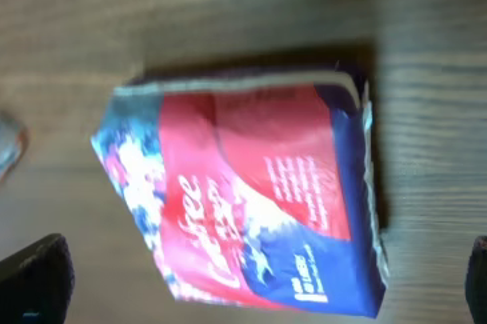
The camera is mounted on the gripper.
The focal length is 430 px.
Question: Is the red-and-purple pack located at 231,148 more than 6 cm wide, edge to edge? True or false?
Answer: true

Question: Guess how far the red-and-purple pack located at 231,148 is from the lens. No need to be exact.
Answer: 0.17 m

